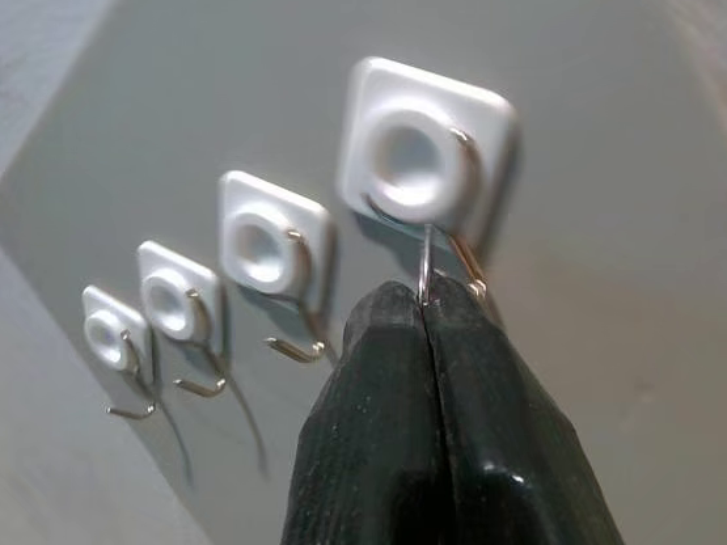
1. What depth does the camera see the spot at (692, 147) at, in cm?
About 10.2 cm.
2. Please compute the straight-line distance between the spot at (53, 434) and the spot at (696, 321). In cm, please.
Roughly 34.4 cm.
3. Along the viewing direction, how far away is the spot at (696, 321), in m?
That's 0.113 m.
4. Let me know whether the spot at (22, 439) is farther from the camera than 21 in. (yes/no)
No
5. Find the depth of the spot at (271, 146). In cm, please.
Around 15.5 cm.
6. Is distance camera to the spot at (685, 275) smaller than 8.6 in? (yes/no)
Yes
